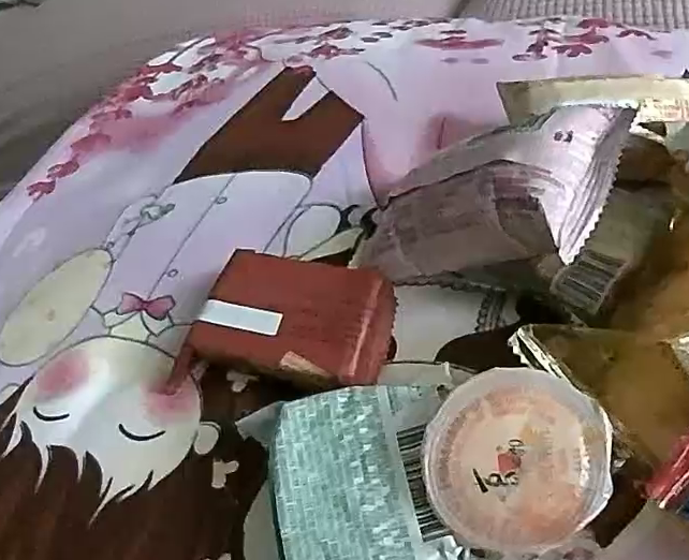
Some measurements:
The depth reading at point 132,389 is 9.7 inches.
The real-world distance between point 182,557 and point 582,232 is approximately 6.3 inches.
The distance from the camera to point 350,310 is 8.6 inches.
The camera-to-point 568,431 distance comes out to 6.0 inches.
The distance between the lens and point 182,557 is 7.7 inches.
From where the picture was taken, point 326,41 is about 16.4 inches away.
